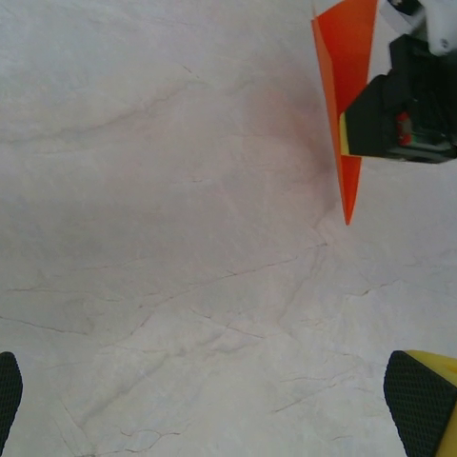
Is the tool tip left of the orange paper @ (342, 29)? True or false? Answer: True
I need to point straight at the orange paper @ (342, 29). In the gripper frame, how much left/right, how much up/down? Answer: 12.3 cm right, 8.8 cm up
